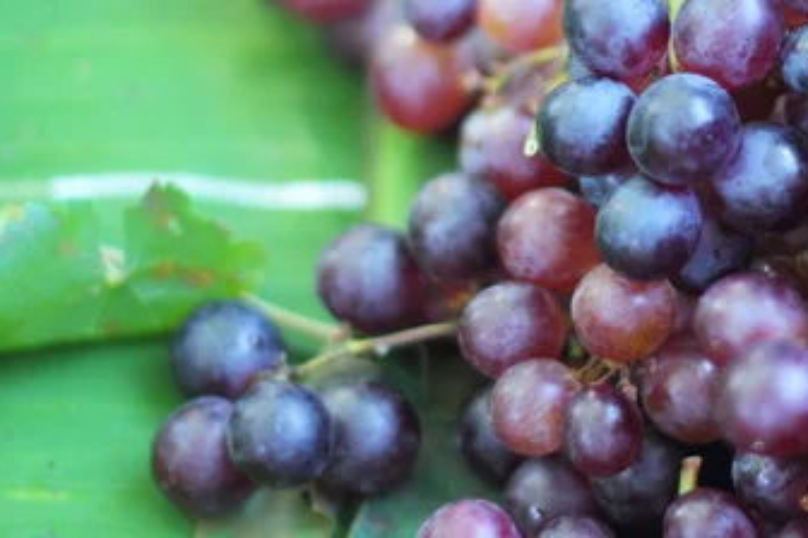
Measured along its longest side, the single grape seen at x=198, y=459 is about 1.7 centimetres.
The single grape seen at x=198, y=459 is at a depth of 31.9 centimetres.
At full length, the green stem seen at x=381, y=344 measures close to 2.5 centimetres.
